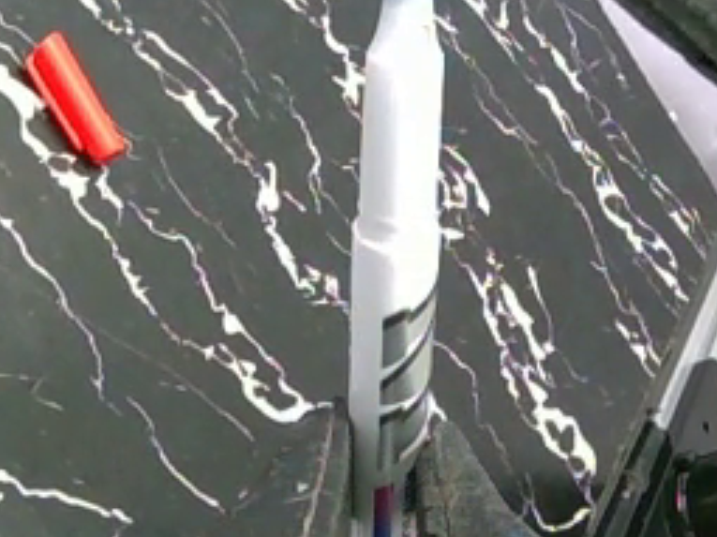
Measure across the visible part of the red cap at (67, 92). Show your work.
True size ≈ 4.0 cm
Endpoints: (40, 47), (109, 159)
Apparent size = √((109 − 40)² + (159 − 47)²) = 132 px
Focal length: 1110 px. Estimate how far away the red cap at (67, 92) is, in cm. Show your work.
Distance from the camera = focal length × true size ÷ apparent size = 1110 × 4.0 ÷ 132 = 33.6 cm
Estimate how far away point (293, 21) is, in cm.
44.7
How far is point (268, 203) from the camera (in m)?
0.402
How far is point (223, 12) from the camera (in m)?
0.417
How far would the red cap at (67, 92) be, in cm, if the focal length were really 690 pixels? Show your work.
Distance from the camera = focal length × true size ÷ apparent size = 690 × 4.0 ÷ 132 = 20.9 cm
